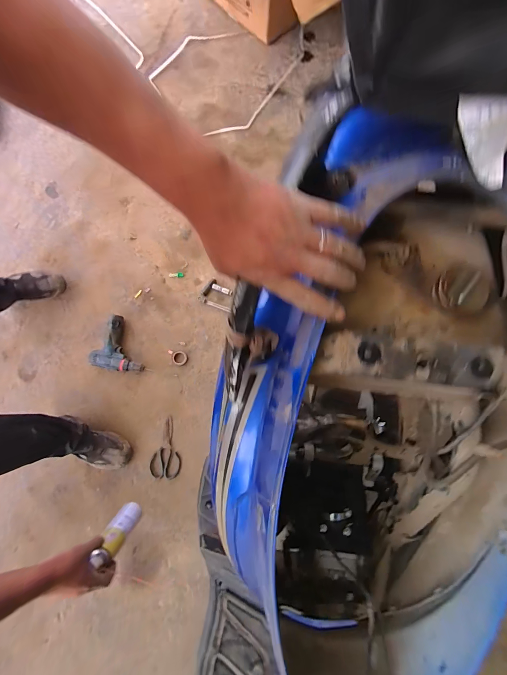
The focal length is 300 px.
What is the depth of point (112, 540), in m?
0.68
